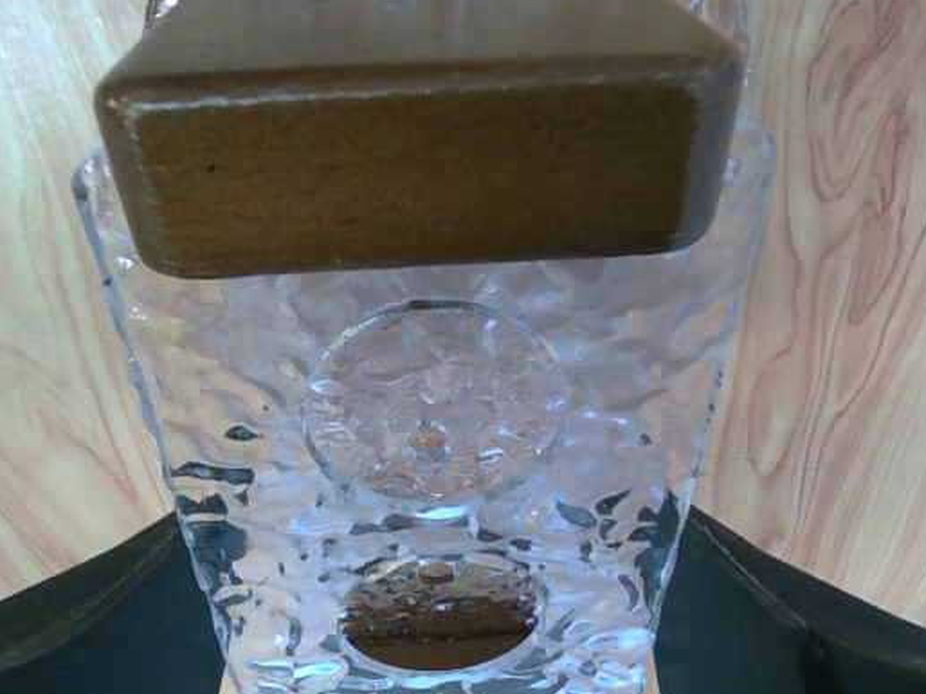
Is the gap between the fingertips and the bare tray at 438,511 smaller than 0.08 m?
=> Yep.
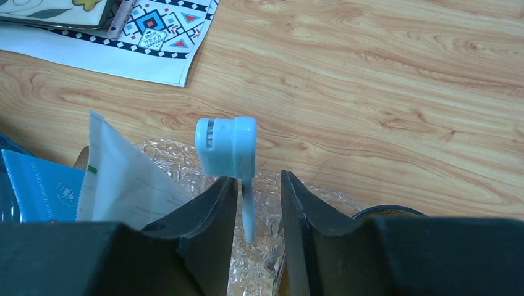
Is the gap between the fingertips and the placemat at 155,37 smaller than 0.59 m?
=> Yep.
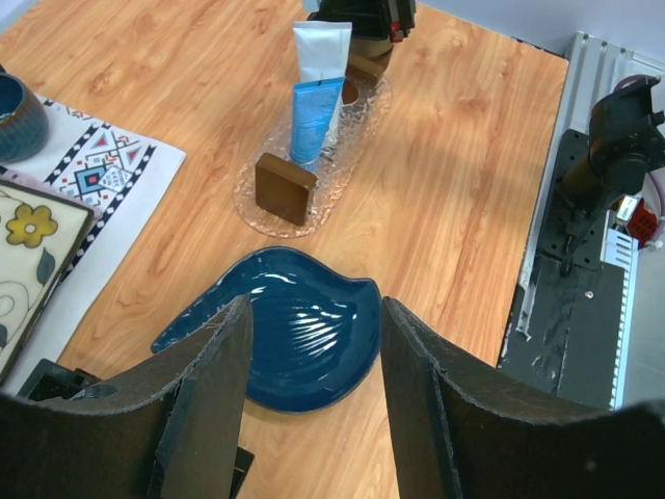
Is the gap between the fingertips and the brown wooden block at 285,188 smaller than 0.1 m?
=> Nope.
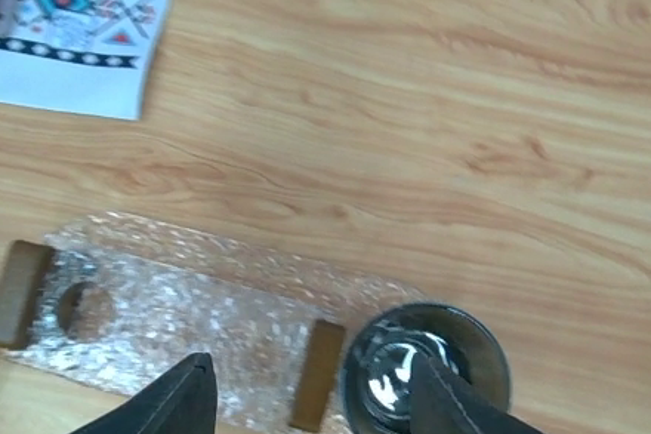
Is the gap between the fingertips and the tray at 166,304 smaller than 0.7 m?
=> Yep.
